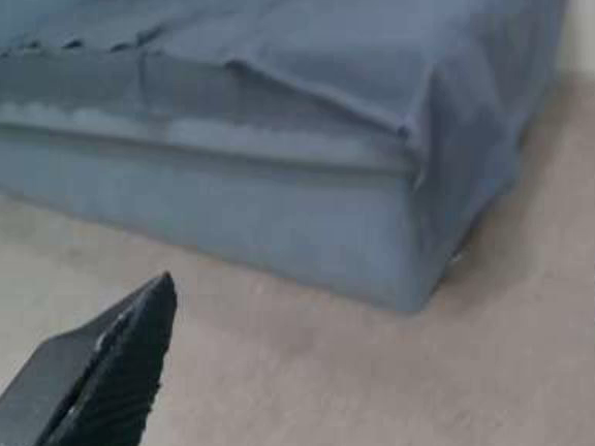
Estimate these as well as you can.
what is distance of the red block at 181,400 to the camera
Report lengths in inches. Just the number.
No red block visible

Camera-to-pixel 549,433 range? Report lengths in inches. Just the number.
20.4

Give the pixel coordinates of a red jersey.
No red jersey visible

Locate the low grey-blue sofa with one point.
285,118

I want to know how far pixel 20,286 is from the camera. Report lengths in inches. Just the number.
40.3

